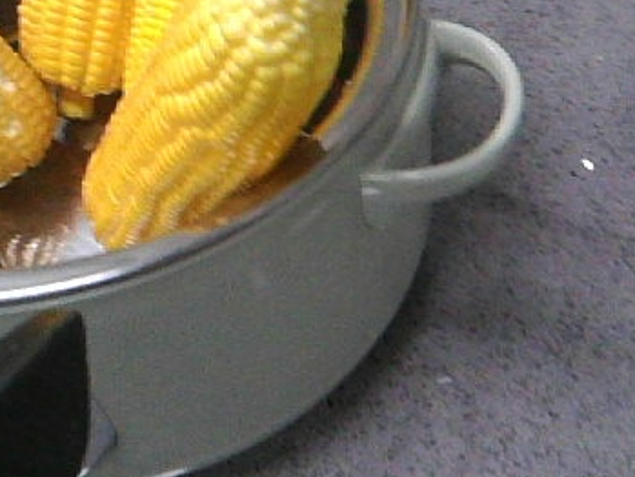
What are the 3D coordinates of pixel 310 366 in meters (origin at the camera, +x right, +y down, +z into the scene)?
(-0.002, 0.041, 0.298)

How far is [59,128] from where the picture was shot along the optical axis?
0.361 meters

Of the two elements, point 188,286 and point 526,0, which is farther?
point 526,0

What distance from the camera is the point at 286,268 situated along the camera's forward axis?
0.254 m

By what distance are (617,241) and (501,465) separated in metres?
0.115

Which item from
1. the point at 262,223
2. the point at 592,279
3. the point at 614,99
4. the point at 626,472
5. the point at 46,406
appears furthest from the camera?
the point at 614,99

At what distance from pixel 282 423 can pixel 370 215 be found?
0.085 metres

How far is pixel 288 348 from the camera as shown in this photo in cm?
28.2

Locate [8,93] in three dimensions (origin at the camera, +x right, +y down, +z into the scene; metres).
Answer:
(-0.107, -0.051, 0.320)

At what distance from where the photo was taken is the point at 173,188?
25.4 centimetres

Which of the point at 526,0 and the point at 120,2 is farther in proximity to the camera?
the point at 526,0

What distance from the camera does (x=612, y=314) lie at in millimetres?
363

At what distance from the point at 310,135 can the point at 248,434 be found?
0.346 feet

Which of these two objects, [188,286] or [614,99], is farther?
[614,99]

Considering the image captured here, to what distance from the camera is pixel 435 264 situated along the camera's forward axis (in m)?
0.384

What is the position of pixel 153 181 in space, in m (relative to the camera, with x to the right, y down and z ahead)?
(-0.046, -0.016, 0.257)

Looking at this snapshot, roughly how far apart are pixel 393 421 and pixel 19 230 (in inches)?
6.13

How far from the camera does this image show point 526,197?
40.1 cm

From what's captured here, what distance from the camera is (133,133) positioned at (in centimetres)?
25.4

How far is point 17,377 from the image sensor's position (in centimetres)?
10.0

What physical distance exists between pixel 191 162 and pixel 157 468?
105 mm

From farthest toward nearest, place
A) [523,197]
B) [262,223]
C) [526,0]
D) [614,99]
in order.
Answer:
[526,0]
[614,99]
[523,197]
[262,223]

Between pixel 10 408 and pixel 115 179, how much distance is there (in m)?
0.181
